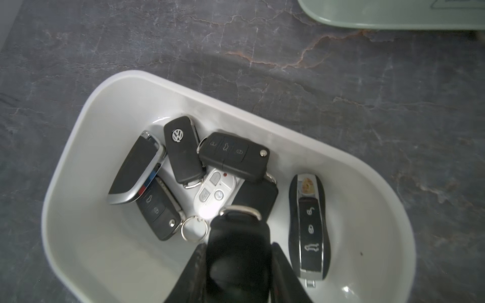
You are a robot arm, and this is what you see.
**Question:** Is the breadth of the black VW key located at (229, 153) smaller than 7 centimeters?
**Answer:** yes

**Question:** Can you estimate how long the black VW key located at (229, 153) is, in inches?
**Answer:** 2.5

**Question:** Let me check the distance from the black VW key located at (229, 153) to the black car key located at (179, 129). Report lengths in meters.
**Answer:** 0.060

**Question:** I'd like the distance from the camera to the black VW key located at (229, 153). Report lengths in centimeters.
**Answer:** 15.6

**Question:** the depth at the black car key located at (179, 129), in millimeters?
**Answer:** 175

